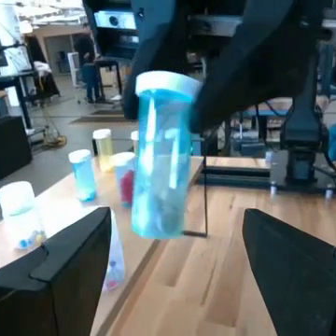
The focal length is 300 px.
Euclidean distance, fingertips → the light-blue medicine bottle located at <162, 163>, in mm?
27 millimetres, roughly.
